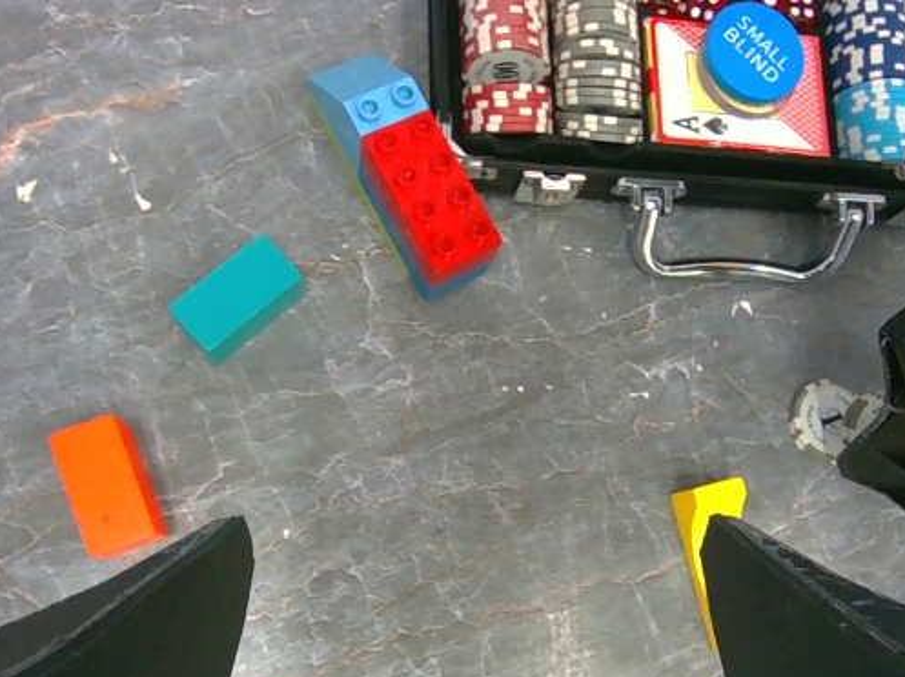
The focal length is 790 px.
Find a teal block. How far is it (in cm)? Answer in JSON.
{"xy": [250, 290], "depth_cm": 32.3}
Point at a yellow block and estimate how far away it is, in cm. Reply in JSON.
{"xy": [727, 492], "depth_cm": 35.0}
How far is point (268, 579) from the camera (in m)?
0.330
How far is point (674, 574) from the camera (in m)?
0.364
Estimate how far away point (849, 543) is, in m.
0.384
